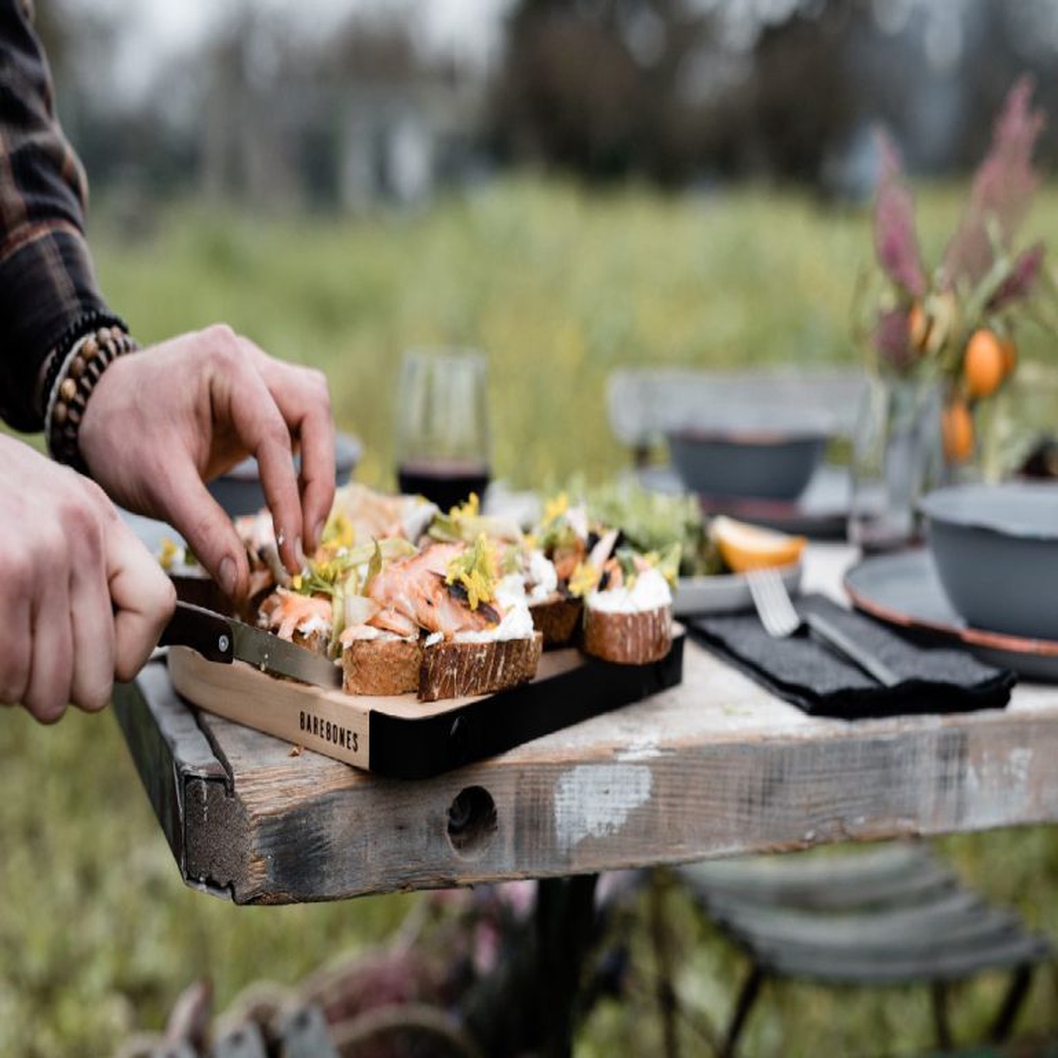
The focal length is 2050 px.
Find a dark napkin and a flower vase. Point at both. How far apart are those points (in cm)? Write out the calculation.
Dark napkin: pixel (843, 678), depth ≈ 139.8 cm
Flower vase: pixel (894, 460), depth ≈ 183.8 cm
Difference across the image ≈ 19.8 cm
Depth difference = 183.8 - 139.8 = 44.0 cm
Total distance = sqrt(difference across the image^2 + depth difference^2) = sqrt(19.8^2 + 44.0^2) = 48.2 cm
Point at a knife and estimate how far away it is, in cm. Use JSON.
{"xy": [247, 646], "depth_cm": 125.6}
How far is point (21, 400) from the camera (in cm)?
152.5
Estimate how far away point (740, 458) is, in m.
1.915
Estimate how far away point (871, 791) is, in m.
1.362
